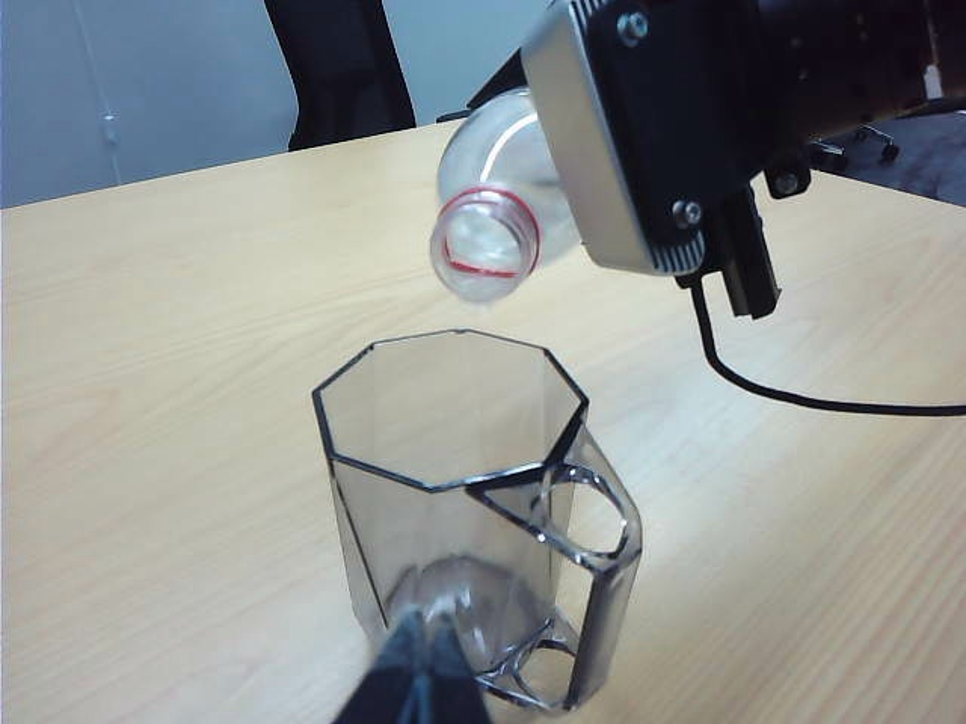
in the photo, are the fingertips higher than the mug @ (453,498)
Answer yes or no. No.
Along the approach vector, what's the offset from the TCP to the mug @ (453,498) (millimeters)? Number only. 70
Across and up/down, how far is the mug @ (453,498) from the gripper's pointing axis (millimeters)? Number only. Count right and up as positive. -2, -34
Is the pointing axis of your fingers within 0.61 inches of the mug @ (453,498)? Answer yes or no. No.
